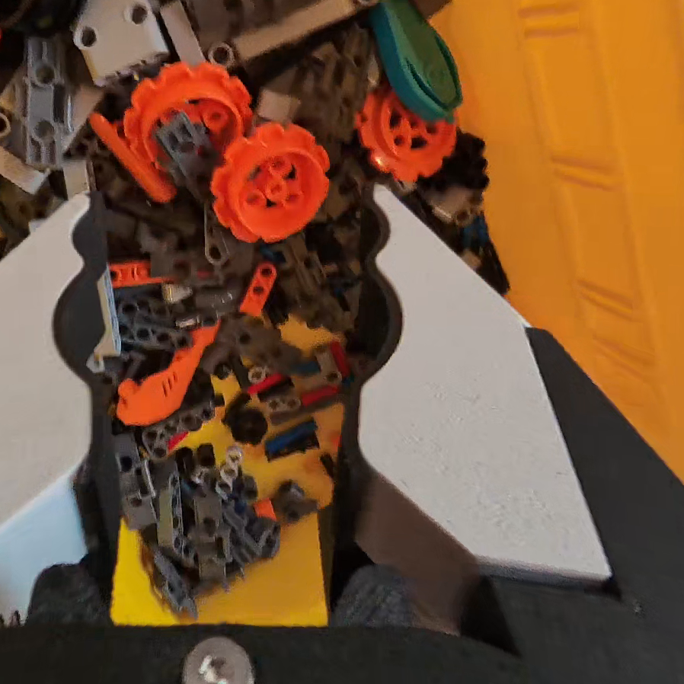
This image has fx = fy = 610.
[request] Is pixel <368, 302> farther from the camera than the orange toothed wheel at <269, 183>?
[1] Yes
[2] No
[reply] 2
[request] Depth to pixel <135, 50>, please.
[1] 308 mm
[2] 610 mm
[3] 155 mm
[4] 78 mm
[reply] 3
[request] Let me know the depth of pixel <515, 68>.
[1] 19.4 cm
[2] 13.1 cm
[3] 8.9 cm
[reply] 1
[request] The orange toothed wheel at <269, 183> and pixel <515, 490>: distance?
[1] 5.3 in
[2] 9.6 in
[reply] 1
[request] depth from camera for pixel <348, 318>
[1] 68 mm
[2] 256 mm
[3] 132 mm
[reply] 2
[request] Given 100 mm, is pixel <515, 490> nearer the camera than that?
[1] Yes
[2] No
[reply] 1
